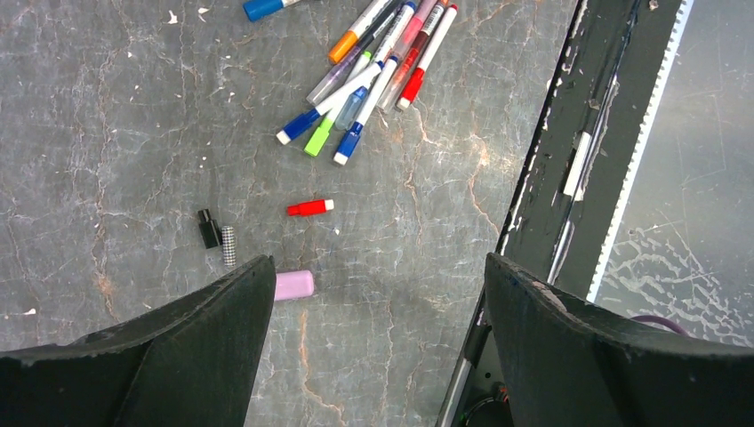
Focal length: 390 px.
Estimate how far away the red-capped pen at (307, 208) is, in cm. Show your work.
True size ≈ 4.1 cm
Opposite edges: (288, 212), (334, 204)
Size in the image = √((334 − 288)² + (212 − 204)²) = 47 px
Depth = focal length × true size ÷ size in the image = 390 × 4.1 ÷ 47 = 34.0 cm
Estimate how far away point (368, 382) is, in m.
0.374
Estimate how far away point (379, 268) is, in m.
0.369
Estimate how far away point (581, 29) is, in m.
0.400
